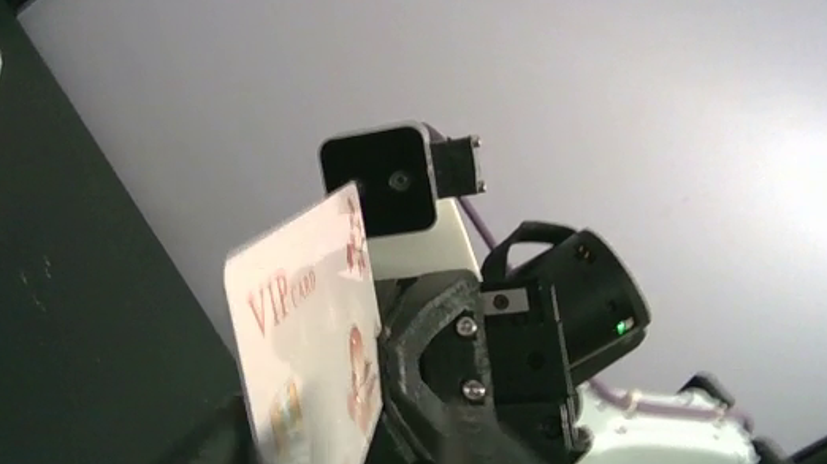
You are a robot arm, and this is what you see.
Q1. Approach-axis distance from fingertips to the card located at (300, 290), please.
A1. 1.8 centimeters

